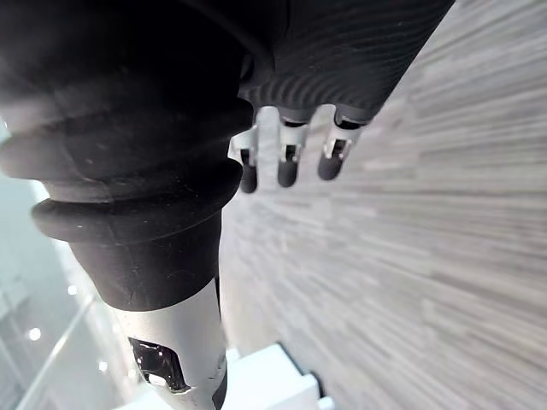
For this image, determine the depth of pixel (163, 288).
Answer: 61 mm
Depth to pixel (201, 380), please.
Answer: 74 mm
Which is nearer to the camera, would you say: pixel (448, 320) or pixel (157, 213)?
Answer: pixel (157, 213)
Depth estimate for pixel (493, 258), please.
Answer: 600 mm
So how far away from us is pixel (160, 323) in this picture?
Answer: 64 mm
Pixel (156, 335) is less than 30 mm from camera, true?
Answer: no
